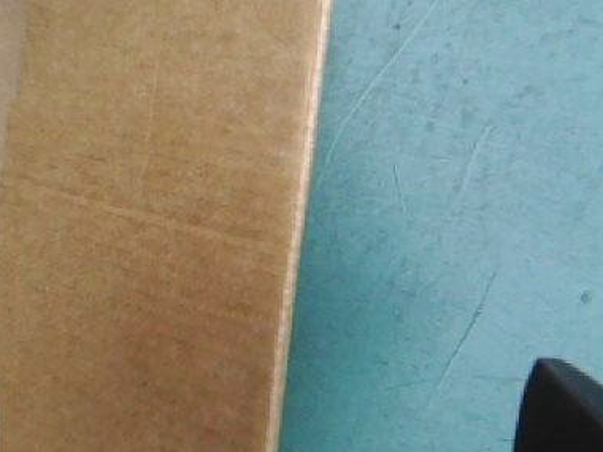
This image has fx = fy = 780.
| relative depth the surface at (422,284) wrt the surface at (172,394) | 10.0 centimetres |
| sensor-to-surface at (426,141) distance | 28.4 centimetres |
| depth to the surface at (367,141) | 28.4 centimetres |
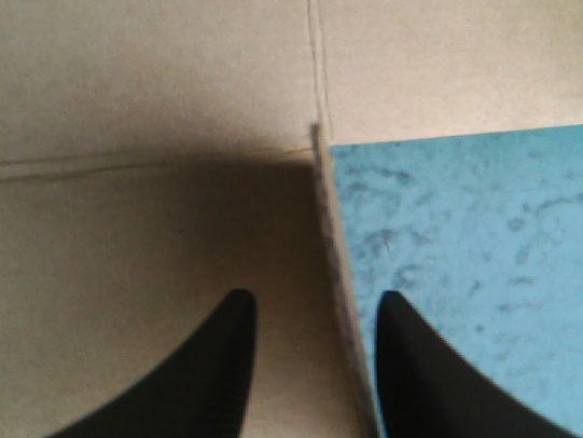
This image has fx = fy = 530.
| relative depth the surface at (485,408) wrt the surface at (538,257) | -11.7 centimetres |
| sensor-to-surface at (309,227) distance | 16.1 centimetres |
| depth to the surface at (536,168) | 18.7 centimetres |
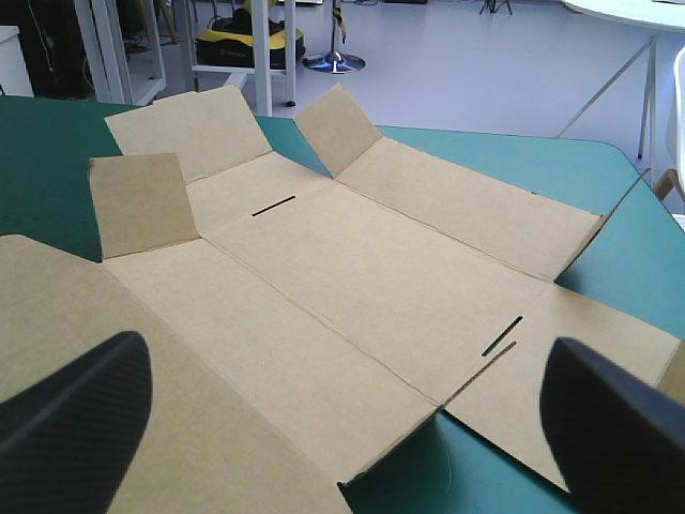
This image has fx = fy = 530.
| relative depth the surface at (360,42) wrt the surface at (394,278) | 320.5 centimetres |
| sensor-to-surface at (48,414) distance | 8.4 centimetres |
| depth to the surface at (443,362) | 39.2 centimetres |
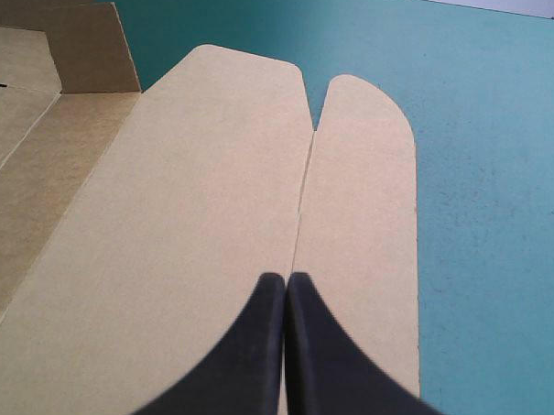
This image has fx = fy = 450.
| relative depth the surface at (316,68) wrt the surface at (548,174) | 9.6 centimetres |
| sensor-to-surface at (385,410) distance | 6.4 centimetres |
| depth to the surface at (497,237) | 38.1 centimetres |
